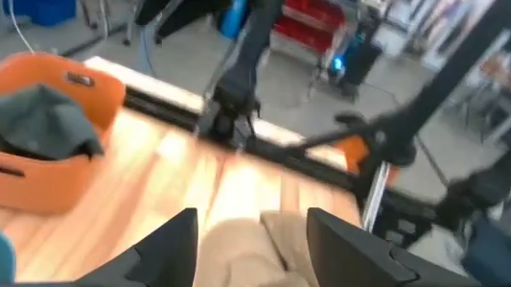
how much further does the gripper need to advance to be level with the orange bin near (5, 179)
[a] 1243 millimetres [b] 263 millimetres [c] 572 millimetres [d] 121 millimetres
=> [b]
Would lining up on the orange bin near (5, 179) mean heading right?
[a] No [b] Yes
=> [a]
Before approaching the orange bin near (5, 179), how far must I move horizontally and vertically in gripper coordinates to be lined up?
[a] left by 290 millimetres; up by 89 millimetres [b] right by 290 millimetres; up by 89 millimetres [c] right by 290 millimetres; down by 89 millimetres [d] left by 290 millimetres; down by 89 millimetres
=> [d]
